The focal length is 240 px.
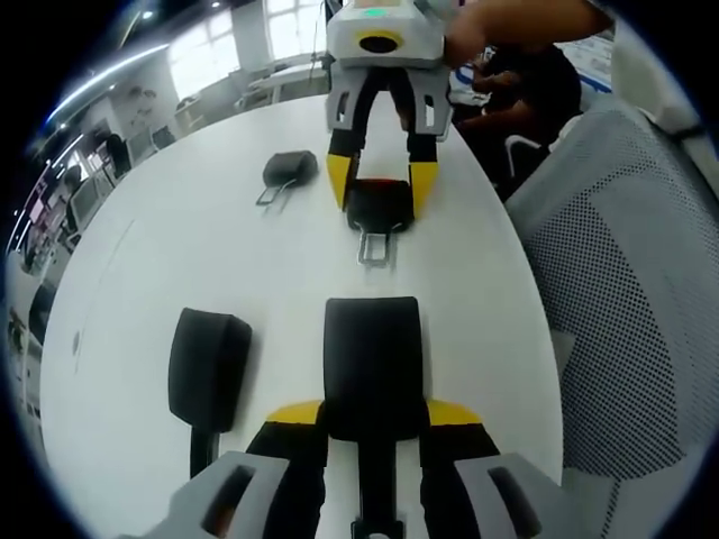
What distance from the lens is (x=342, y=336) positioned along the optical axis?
0.367ft

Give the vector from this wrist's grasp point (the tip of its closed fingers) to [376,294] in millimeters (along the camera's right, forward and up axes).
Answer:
(1, 43, 52)

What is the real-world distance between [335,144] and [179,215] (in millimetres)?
228

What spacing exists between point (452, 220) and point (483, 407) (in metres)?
0.15

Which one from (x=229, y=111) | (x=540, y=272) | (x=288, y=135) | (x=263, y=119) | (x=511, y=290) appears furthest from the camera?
(x=229, y=111)

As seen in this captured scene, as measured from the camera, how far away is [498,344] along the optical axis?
137 millimetres

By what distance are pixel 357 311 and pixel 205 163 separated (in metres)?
0.40

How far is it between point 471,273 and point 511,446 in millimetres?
126

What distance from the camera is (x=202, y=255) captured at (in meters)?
0.18

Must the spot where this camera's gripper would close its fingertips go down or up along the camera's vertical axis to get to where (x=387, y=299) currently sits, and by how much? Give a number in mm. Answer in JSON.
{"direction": "up", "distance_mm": 52}

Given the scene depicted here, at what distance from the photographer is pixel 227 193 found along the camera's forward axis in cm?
23.3

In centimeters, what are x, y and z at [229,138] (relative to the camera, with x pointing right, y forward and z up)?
(-28.0, 34.7, 29.5)

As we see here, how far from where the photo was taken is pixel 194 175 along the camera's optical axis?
0.28 metres

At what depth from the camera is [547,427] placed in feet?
0.34

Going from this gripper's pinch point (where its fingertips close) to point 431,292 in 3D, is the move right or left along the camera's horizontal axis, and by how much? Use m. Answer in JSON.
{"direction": "right", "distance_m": 0.039}

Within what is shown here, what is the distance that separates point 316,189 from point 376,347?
18.0 centimetres

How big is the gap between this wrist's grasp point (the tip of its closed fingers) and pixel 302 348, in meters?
0.06

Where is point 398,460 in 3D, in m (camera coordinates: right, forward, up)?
(0.016, 0.104, -0.097)

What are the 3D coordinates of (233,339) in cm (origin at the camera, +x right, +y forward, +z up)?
(-8.2, 12.4, -3.2)

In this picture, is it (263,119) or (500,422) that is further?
(263,119)

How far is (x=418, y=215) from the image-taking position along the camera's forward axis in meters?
0.20

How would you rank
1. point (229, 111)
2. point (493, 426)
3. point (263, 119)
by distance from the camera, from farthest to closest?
point (229, 111)
point (263, 119)
point (493, 426)

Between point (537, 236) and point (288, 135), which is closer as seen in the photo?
point (537, 236)

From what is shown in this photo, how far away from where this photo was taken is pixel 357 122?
0.527 ft

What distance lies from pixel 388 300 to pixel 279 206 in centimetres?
15.9

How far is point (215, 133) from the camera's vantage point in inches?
15.68
